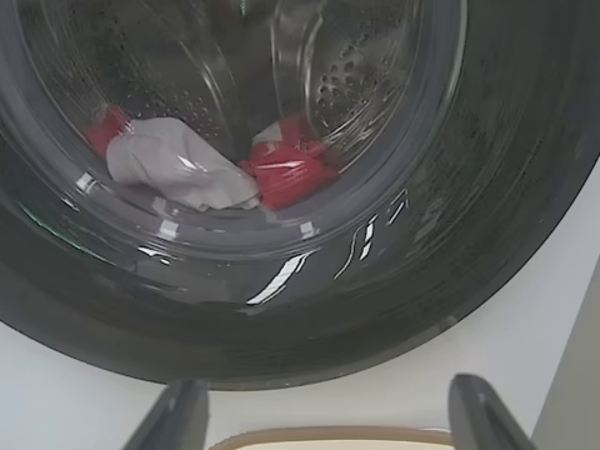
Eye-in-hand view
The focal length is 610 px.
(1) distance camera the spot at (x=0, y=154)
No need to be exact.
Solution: Close to 43cm.
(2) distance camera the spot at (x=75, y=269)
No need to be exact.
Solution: Close to 43cm.
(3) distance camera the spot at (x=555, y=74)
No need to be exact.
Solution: Close to 38cm.
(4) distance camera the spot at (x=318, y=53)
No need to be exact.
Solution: Close to 50cm.
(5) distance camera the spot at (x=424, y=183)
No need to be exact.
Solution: Close to 44cm.
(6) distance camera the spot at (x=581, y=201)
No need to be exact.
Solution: Close to 46cm.
